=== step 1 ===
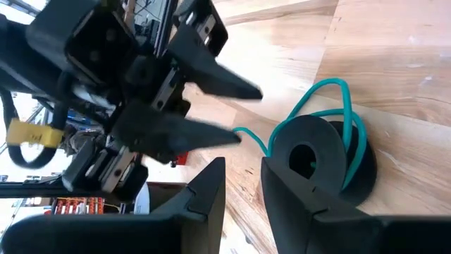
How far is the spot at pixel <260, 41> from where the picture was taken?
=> Approx. 28.6 centimeters.
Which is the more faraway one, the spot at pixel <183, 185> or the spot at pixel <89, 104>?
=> The spot at pixel <183, 185>.
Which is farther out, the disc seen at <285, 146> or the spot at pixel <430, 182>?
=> The disc seen at <285, 146>.
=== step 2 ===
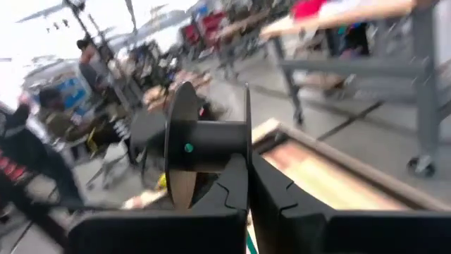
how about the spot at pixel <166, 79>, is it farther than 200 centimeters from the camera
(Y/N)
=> Y.
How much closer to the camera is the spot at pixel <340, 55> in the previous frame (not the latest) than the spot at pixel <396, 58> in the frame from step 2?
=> 99.6 centimeters.
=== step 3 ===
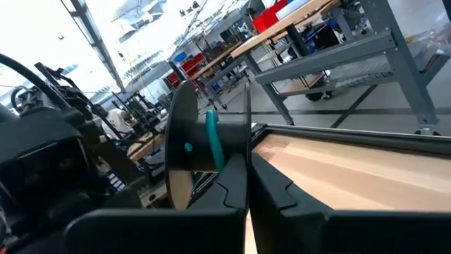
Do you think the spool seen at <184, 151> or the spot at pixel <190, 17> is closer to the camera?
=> The spool seen at <184, 151>.
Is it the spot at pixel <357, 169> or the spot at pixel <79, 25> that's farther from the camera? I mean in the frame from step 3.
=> The spot at pixel <79, 25>.
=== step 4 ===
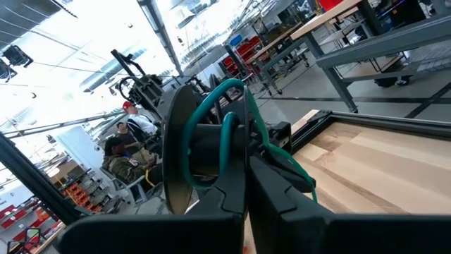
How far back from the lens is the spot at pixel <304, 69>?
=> Approx. 509.7 centimeters.
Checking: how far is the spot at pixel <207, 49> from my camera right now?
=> Approx. 511.2 centimeters.
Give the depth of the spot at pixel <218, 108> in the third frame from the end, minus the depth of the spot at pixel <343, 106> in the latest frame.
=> 102.2 centimeters.
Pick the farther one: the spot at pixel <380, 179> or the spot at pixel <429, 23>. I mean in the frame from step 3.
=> The spot at pixel <429, 23>.
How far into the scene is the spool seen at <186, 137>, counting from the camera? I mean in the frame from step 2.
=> Approx. 12.0 centimeters.
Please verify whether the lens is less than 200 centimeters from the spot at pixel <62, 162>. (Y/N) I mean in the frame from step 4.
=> N.
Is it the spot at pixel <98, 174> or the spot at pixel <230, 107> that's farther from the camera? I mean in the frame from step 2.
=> The spot at pixel <230, 107>.
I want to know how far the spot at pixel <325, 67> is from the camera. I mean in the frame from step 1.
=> Approx. 19.7 centimeters.
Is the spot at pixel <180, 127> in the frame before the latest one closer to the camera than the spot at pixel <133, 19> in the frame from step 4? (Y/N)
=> Y.
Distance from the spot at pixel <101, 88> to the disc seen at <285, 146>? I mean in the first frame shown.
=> Approx. 14.5 centimeters.
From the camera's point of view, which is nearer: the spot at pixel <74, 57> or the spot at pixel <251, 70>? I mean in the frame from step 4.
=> The spot at pixel <74, 57>.
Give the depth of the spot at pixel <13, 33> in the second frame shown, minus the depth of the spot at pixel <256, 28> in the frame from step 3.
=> 175.8 centimeters.
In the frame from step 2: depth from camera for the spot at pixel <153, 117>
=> Approx. 35.5 centimeters.
